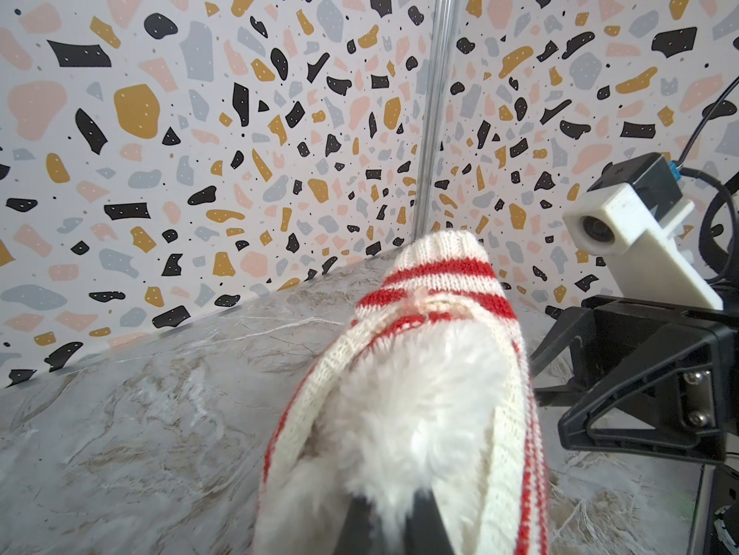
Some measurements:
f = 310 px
the point at (723, 38) compared to the point at (510, 275), nearer: the point at (723, 38)
depth to the point at (142, 535): 32.5 cm
the point at (334, 149) depth: 70.0 cm
the point at (360, 41) distance from viewpoint: 64.9 cm
the point at (160, 128) vs the point at (398, 165) farther: the point at (398, 165)
the point at (334, 149) to the point at (360, 41) straight line: 19.7 cm
